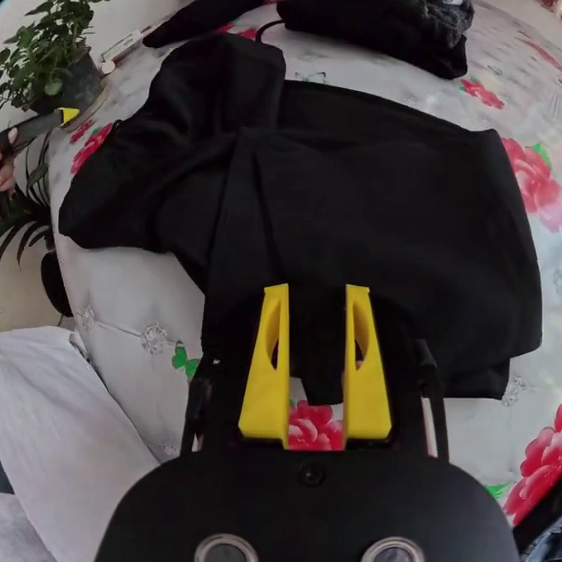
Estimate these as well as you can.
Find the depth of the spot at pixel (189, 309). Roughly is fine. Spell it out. twenty-five centimetres
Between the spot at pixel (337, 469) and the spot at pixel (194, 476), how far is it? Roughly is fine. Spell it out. three centimetres
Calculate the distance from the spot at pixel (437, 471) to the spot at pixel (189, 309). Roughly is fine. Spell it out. twenty-five centimetres
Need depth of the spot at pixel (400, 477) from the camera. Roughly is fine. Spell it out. four centimetres
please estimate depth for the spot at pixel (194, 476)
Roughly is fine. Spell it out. four centimetres
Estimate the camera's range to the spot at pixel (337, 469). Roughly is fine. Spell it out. four centimetres
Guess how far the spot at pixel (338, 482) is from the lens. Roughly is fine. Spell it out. four centimetres
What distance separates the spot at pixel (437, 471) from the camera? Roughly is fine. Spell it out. four centimetres
